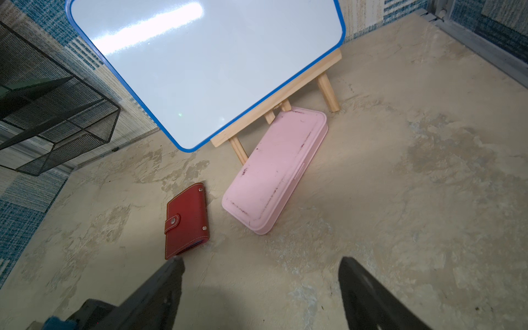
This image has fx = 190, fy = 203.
Aligning the claw with the wooden easel in the end effector's frame takes 10.2 cm to the right and 5.4 cm up.
The forward offset of the pink case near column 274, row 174 from the gripper's fingertips along the gripper's pointing direction is 17.7 cm.
The along-axis distance from the fingertips to the whiteboard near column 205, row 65 works out to 22.0 cm.
The remaining forward travel before the fingers are even with the wooden easel is 25.7 cm.
Projected onto the approach axis, the distance from the fingertips to the red wallet comes to 17.7 cm.
Lining up the fingers on the whiteboard means moving them 7.8 cm to the left and 8.6 cm up.
